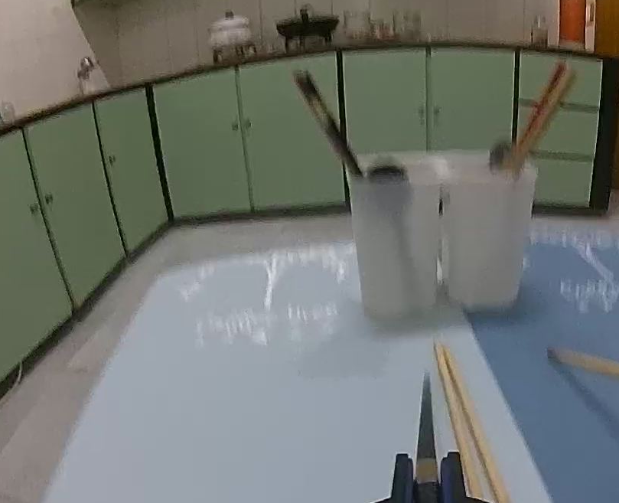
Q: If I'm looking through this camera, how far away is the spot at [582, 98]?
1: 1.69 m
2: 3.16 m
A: 1
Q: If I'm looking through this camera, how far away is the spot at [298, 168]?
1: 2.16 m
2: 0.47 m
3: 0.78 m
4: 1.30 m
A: 1
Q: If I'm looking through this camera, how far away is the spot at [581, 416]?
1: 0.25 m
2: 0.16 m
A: 1
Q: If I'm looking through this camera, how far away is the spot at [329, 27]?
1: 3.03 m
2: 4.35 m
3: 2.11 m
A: 3
